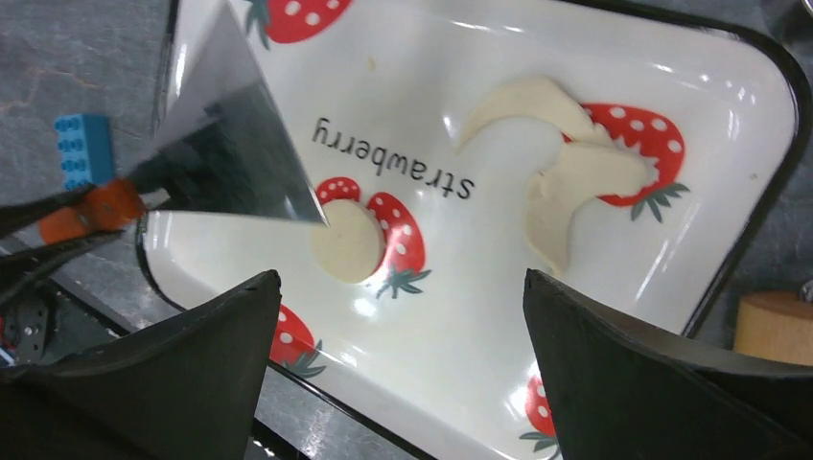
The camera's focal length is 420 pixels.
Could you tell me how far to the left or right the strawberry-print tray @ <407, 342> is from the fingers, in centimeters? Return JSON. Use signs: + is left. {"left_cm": -0.3}
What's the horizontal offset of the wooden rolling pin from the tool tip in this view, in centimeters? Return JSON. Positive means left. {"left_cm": -14.7}
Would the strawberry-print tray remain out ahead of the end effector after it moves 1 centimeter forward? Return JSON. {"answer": true}
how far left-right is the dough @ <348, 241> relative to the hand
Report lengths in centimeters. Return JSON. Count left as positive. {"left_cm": 3.4}
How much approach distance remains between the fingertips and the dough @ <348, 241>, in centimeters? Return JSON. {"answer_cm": 7.8}
